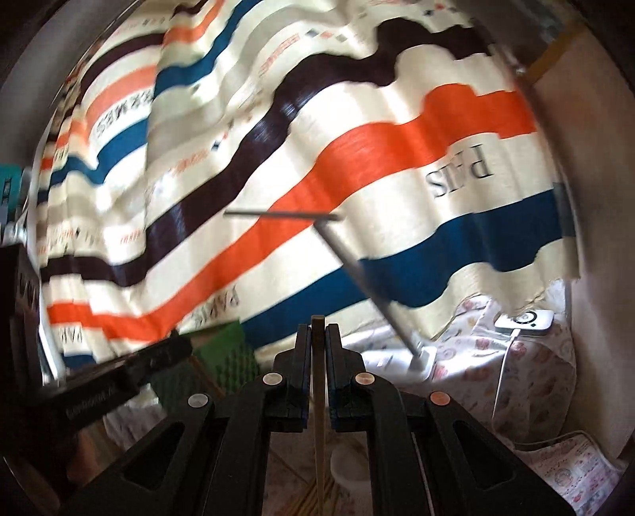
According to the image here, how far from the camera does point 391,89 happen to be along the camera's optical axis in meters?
0.26

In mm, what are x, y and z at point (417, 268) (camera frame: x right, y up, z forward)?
(107, -1, 246)

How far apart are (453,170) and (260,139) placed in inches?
11.36

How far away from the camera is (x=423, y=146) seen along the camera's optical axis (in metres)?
0.27

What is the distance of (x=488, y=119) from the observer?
0.18 meters

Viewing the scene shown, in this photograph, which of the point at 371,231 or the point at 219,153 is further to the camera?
the point at 219,153

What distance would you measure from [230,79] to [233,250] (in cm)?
33.5

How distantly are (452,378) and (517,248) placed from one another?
0.18m

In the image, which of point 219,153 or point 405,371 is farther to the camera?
point 219,153

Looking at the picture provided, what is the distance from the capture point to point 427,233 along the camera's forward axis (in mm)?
245

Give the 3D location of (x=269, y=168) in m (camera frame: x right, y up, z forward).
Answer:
(-0.077, 0.158, 0.358)

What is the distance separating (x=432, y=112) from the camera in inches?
8.17

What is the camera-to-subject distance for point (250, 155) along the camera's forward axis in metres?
0.37

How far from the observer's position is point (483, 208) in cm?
20.0

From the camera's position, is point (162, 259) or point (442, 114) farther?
point (162, 259)

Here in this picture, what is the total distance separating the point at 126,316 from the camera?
0.38m

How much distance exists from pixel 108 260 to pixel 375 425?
23.40 inches

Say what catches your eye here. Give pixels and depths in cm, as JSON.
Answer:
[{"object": "green box", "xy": [226, 357], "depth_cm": 34.4}]
